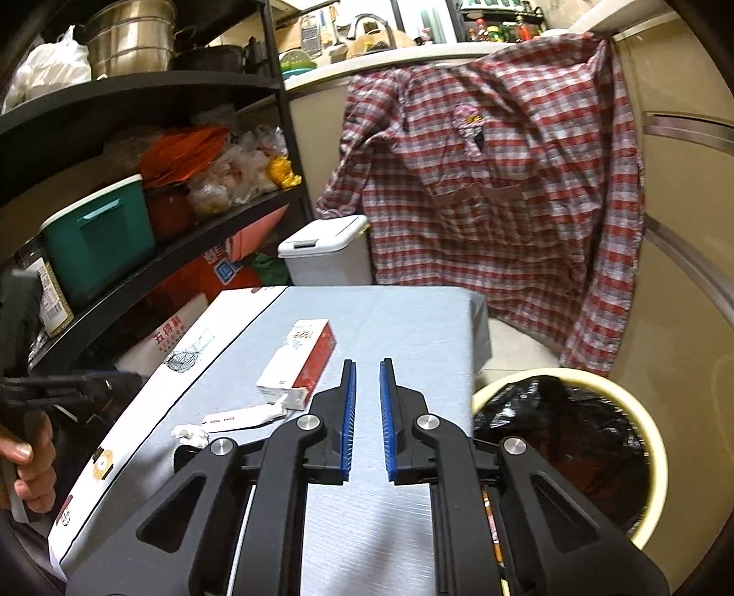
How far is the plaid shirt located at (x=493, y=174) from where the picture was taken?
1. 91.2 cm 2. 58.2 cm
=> 2. 58.2 cm
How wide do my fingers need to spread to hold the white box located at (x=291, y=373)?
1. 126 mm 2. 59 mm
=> 2. 59 mm
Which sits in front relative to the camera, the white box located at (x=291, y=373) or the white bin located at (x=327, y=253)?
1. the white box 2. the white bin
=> 1. the white box
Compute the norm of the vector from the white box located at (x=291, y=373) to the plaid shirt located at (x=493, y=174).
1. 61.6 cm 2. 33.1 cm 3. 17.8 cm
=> 1. 61.6 cm
